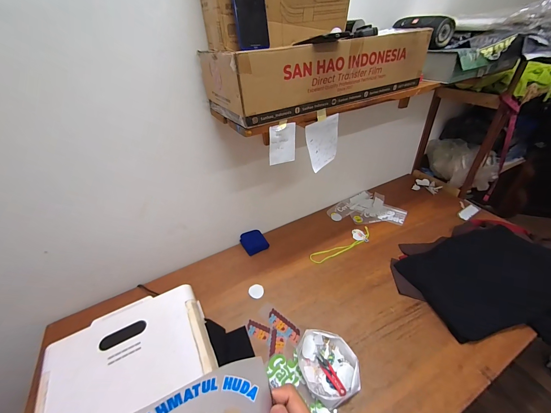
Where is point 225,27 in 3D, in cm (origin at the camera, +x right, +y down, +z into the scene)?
(-11.8, -42.1, 57.3)

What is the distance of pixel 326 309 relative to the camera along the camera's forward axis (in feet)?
2.975

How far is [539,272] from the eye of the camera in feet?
3.048

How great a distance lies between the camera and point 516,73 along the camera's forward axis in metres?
1.044

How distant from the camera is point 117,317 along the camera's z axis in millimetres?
740

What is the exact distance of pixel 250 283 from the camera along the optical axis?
3.313 feet

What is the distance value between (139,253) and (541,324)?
156.0 cm

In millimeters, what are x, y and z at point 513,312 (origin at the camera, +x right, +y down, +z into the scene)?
(774, 343, 791)

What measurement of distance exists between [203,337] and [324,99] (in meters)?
0.742

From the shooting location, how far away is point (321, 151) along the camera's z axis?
74.1 centimetres

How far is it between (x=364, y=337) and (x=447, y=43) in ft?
3.477

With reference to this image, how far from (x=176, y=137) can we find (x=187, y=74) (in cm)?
21.7

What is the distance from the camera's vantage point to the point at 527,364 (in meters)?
1.332

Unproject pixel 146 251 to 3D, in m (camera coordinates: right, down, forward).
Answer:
(-0.525, 0.181, 0.989)

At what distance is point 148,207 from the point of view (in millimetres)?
935

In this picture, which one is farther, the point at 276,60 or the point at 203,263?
the point at 203,263

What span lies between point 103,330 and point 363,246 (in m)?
1.016

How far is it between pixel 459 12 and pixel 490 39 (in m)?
0.593

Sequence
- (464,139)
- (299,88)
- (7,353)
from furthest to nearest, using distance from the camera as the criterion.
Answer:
(464,139) → (7,353) → (299,88)

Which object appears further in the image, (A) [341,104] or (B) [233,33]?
(A) [341,104]

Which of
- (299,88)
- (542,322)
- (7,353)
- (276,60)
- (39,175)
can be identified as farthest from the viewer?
(7,353)

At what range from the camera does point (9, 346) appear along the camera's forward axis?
116.0cm
